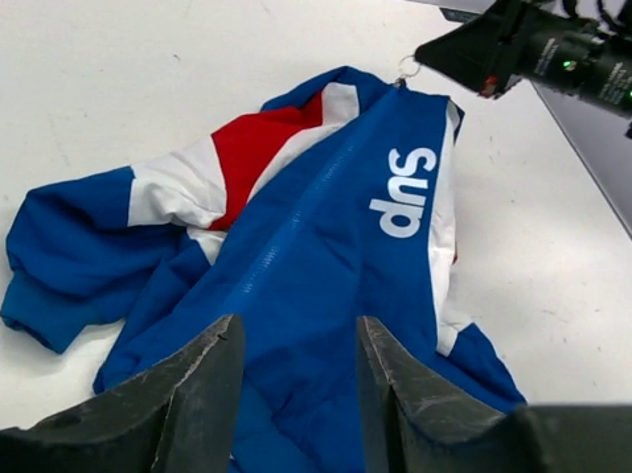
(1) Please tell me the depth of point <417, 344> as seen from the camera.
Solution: 450 millimeters from the camera.
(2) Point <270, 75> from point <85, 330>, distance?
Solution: It's about 387 millimeters.
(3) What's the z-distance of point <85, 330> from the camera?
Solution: About 410 millimeters.
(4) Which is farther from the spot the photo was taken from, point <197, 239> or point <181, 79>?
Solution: Point <181, 79> is the more distant one.
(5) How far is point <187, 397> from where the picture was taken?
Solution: Around 88 millimeters.
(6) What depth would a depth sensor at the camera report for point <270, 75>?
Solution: Depth: 652 millimeters.
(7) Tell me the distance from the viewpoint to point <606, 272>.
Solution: The depth is 689 millimeters.
